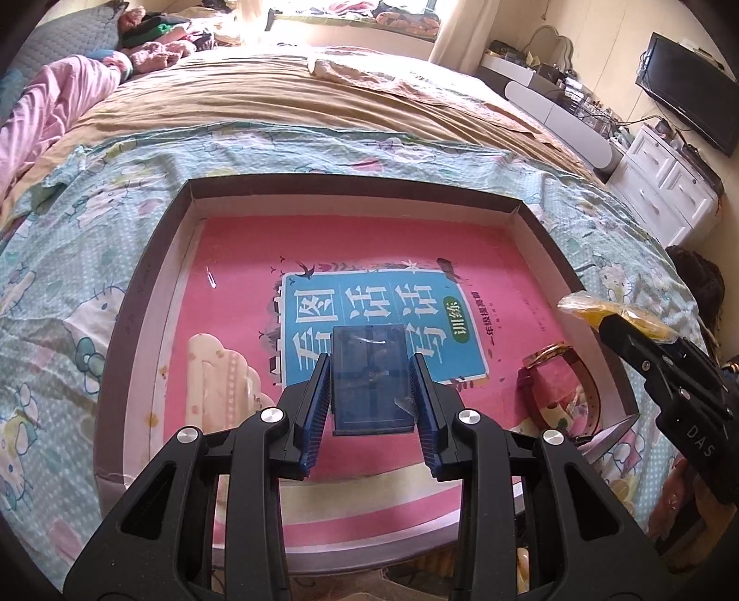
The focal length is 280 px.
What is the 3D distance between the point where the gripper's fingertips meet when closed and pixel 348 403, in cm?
3.2

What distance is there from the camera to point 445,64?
1849mm

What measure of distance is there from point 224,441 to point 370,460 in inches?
3.02

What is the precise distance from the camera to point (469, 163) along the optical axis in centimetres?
34.8

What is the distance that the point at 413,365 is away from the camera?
107 mm

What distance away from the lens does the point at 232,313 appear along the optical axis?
155mm

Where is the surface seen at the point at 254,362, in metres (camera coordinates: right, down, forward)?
(-0.060, 0.036, 0.139)

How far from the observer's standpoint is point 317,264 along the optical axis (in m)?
0.190

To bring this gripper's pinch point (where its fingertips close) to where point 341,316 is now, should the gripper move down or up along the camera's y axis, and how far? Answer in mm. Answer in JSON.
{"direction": "up", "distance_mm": 22}

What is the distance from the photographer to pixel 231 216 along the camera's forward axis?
0.655ft

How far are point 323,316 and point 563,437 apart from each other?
13.4 cm

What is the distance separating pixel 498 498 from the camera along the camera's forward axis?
1.84 inches

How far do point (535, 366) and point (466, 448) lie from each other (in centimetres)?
11.1

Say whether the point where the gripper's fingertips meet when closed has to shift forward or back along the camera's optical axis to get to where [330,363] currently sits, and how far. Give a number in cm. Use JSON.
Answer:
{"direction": "back", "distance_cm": 2.1}

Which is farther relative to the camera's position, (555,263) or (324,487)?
(555,263)

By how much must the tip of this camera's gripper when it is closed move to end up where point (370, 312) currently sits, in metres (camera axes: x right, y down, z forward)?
(0.001, -0.024, 0.040)

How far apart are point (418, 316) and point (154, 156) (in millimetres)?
354

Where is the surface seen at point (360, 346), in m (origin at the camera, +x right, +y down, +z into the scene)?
(-0.003, 0.020, 0.110)

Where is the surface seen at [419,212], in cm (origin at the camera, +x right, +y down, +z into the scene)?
(4.4, -7.1, 23.5)

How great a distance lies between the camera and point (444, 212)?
9.43 inches

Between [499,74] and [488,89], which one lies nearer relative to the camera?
[488,89]

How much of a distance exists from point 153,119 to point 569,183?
2.593 feet

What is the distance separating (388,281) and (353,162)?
0.178 m

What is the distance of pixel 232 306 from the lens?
0.517 feet

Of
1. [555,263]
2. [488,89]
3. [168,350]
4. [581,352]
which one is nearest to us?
[168,350]

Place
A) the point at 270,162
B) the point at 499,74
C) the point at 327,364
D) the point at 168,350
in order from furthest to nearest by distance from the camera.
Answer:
1. the point at 499,74
2. the point at 270,162
3. the point at 168,350
4. the point at 327,364

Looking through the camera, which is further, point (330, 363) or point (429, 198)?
point (429, 198)
